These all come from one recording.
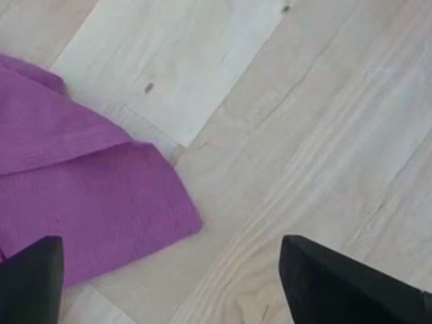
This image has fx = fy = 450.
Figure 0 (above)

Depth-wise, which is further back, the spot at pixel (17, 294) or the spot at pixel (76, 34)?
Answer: spot at pixel (76, 34)
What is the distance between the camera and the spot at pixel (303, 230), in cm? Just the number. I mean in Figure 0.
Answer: 24.0
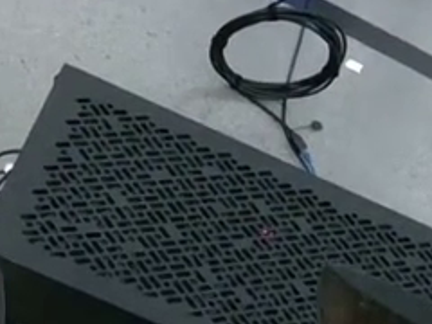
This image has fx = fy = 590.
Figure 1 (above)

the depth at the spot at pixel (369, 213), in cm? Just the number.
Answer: 75.3
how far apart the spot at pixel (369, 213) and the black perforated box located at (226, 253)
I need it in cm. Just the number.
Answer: 19.6
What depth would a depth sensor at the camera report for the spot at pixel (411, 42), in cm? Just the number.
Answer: 172.1
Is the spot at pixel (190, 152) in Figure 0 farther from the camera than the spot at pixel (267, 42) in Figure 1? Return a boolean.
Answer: False
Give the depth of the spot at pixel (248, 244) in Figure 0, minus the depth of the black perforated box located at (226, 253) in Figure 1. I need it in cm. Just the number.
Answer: -43.0
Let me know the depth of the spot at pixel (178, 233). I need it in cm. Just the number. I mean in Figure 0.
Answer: 23.8
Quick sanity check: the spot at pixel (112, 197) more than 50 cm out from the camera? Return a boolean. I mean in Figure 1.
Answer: True
